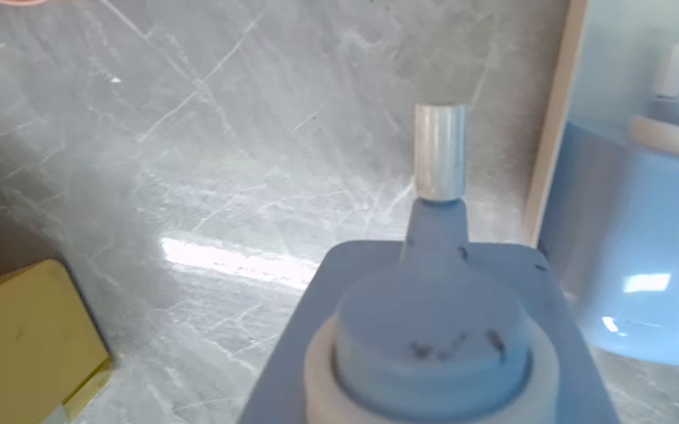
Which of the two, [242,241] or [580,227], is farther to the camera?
[242,241]

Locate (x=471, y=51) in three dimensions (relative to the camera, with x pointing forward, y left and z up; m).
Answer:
(0.200, -0.058, 0.065)

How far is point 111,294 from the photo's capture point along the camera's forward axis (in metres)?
0.258

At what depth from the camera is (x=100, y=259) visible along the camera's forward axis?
0.830 ft

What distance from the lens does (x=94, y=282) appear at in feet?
0.843

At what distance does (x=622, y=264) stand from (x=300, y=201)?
0.140m

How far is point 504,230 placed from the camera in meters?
0.219

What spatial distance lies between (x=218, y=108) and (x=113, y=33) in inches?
1.99

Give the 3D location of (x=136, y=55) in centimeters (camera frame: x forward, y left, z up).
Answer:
(22.3, 8.3, 6.3)

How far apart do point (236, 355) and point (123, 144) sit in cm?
10.6

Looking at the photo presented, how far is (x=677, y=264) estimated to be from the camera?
131 mm

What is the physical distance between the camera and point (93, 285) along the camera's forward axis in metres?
0.257

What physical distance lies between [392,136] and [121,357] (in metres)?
0.167

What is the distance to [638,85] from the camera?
7.45 inches

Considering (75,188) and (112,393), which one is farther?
(112,393)

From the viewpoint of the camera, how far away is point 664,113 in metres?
0.135

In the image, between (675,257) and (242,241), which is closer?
(675,257)
